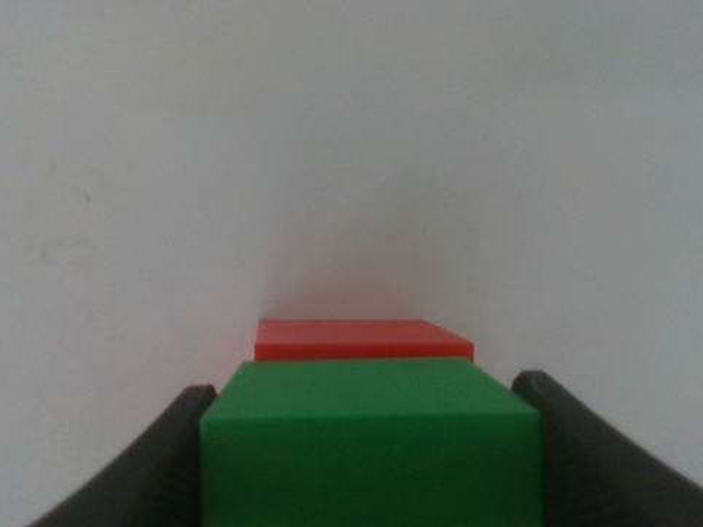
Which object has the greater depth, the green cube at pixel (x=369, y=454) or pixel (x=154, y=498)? I think the green cube at pixel (x=369, y=454).
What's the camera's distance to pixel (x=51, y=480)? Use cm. The depth is 18.8 centimeters.
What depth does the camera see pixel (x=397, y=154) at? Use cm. 19.5 centimeters, roughly.
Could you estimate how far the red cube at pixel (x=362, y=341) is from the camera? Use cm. Maybe 18.2 centimeters.
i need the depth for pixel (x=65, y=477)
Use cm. Depth: 18.8 centimeters.
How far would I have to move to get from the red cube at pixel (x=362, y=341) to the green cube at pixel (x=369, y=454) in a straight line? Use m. Estimated: 0.077 meters.
